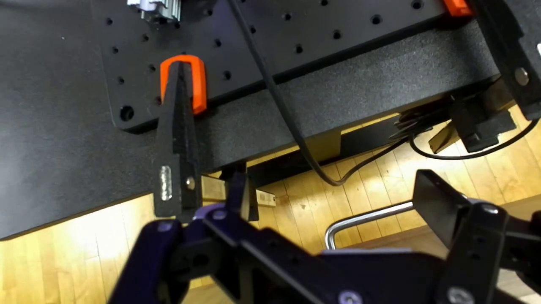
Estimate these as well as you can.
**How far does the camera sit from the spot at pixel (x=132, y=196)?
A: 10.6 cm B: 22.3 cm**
B

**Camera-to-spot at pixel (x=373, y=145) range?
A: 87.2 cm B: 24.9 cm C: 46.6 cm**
A

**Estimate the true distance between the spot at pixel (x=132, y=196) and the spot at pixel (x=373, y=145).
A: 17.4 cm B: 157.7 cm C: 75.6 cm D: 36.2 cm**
C

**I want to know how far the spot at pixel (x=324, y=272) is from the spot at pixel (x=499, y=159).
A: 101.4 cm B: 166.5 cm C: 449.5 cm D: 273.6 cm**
A

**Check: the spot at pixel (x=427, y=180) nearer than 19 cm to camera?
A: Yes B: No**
A

